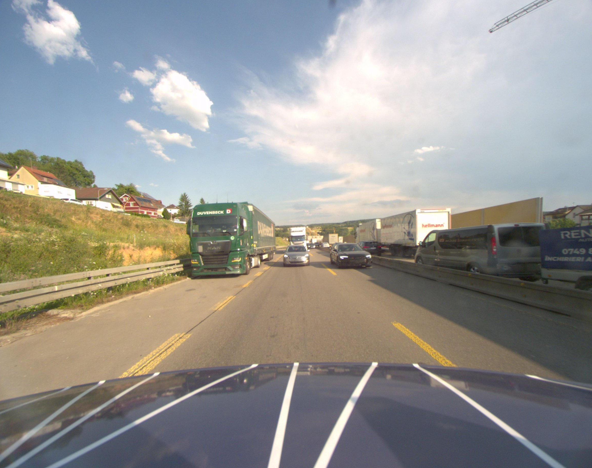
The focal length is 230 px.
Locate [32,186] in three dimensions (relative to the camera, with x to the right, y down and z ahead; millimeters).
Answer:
(-57051, -10165, 51086)

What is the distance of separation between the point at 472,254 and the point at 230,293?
827 centimetres

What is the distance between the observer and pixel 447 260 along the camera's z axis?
8935mm

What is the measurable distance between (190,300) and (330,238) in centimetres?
5963

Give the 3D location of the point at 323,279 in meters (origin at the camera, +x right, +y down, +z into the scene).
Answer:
(1.21, 2.03, 10.29)

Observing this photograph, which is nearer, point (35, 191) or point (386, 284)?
point (386, 284)

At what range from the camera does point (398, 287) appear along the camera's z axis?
7824 mm

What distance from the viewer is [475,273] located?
7.37 metres

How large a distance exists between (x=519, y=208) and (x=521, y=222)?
1.18 metres

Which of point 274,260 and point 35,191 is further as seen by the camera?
point 35,191

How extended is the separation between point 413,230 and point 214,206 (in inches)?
565

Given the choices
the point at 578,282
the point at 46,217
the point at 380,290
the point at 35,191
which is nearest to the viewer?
the point at 578,282

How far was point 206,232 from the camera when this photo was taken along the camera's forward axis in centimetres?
1191

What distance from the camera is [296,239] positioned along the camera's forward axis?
35.3 m

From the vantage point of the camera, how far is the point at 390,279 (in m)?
9.66

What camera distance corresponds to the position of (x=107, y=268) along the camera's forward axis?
10.8 m

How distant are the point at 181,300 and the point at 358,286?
5.93 metres

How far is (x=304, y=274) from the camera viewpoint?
12291 mm

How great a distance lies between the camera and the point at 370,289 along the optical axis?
779 cm

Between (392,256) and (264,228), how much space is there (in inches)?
513

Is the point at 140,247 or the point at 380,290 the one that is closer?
the point at 380,290

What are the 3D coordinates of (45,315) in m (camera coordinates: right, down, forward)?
(-6.33, 2.06, 5.78)

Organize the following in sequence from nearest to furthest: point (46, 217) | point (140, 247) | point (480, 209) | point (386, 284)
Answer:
point (386, 284) < point (140, 247) < point (480, 209) < point (46, 217)
